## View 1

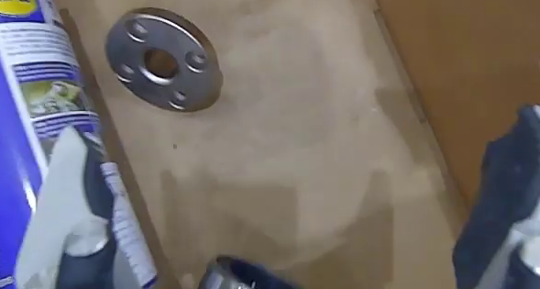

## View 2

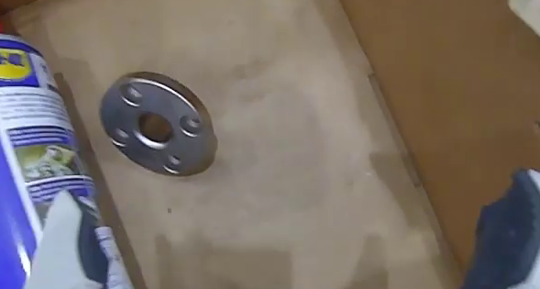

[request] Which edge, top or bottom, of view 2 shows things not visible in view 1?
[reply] Top
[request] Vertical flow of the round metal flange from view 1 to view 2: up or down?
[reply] Down
